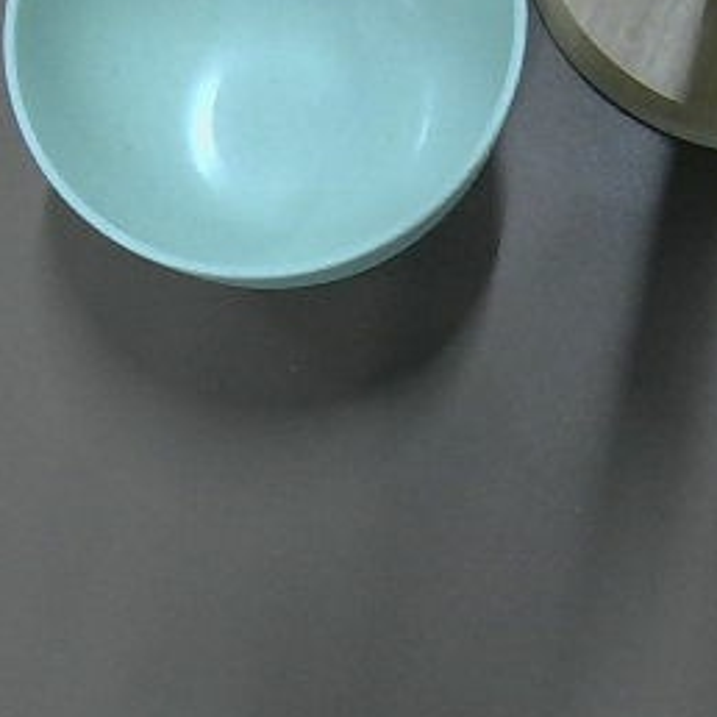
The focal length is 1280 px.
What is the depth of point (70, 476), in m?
0.374
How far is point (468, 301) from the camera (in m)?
0.372
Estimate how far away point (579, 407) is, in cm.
36.6
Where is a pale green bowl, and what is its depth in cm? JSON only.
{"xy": [259, 76], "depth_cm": 37.4}
